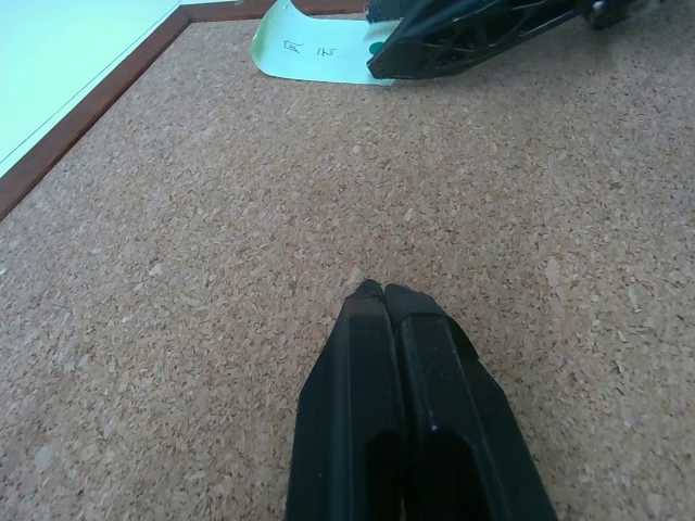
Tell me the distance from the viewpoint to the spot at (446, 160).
Around 5 in.
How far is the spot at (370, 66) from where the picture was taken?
Around 6 in.
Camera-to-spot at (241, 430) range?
Around 4 in.
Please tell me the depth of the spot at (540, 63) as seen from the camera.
Around 6 in.
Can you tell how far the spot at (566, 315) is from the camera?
Around 4 in.
